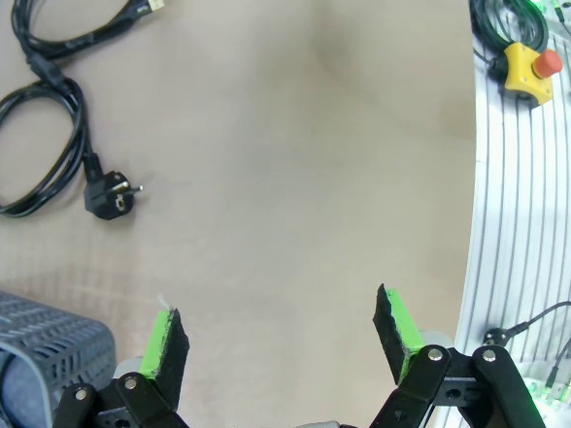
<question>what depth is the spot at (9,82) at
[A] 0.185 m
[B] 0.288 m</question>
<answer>B</answer>
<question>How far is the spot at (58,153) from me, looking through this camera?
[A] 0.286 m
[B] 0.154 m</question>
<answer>A</answer>
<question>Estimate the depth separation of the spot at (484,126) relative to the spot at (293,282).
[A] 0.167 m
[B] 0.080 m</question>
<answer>A</answer>
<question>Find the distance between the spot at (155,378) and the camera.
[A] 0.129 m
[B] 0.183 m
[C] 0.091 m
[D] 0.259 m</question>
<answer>C</answer>
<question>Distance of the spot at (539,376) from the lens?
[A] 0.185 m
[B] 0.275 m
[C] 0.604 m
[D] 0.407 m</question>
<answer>D</answer>
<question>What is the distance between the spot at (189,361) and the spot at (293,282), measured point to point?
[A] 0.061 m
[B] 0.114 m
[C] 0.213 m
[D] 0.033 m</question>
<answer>B</answer>
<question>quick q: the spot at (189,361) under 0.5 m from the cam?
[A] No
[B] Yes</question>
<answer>B</answer>
